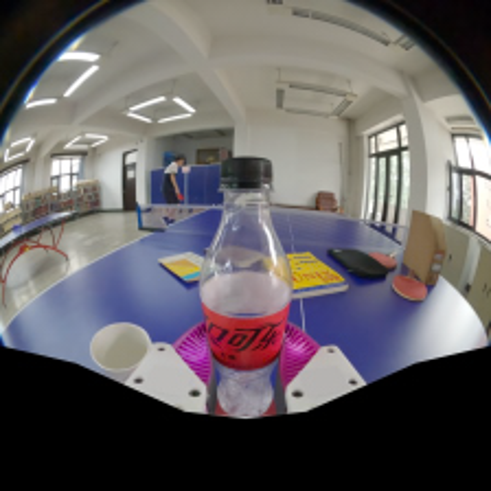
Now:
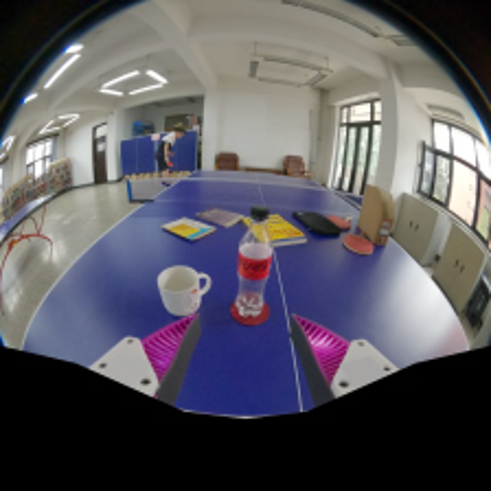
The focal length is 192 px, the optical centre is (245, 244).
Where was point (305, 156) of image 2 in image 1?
[337, 193]
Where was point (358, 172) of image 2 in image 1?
[390, 205]
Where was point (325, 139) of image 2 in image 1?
[355, 173]
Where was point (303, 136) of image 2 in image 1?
[334, 171]
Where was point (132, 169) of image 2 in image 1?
[160, 200]
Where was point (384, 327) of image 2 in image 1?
out of view
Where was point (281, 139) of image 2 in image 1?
[312, 174]
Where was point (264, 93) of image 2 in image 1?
[292, 126]
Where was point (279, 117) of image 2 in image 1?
[309, 151]
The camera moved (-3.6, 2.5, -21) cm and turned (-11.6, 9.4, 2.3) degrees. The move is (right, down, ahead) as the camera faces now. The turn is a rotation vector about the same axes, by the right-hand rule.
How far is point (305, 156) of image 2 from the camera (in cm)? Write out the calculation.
In image 1: (337, 193)
Lens distortion: too large to triangulate
Estimated depth ~ 578.9 cm
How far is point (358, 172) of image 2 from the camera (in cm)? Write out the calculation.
In image 1: (390, 205)
Lens distortion: too large to triangulate
Estimated depth ~ 411.0 cm
